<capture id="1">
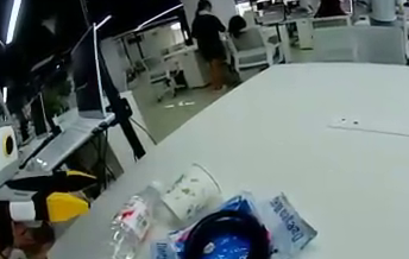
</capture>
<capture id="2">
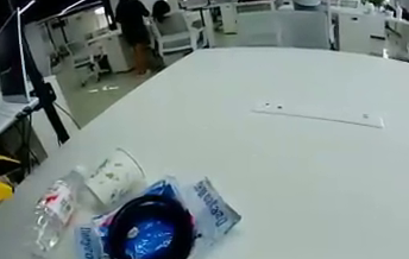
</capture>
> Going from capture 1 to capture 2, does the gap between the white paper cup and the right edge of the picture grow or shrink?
grow
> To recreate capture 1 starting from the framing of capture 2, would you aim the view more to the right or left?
left
